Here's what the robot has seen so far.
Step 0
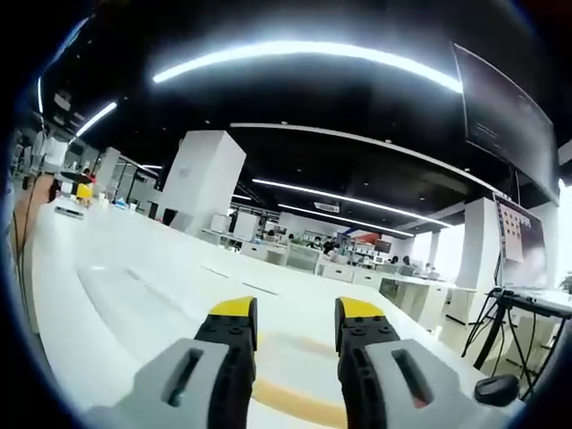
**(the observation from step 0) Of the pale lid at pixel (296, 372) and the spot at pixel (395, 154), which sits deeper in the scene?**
the spot at pixel (395, 154)

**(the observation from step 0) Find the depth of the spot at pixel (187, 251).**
roughly 0.73 meters

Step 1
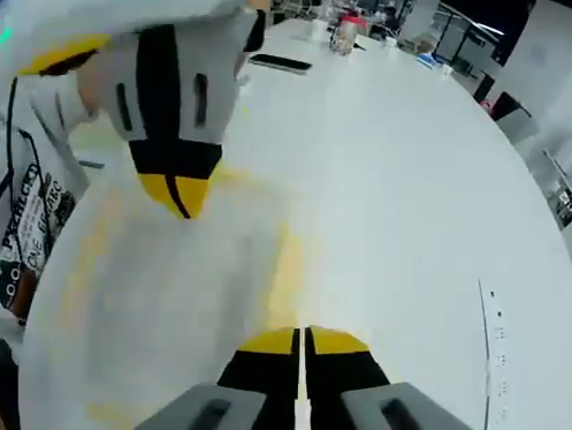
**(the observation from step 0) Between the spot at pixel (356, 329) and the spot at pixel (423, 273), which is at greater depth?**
the spot at pixel (423, 273)

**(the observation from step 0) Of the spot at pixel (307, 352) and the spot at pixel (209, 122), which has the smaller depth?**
the spot at pixel (307, 352)

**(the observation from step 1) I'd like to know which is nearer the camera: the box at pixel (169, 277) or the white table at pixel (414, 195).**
the box

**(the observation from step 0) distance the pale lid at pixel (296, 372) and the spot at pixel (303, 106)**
roughly 3.08 meters

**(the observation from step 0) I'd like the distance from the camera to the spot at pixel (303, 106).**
roughly 2.59 meters

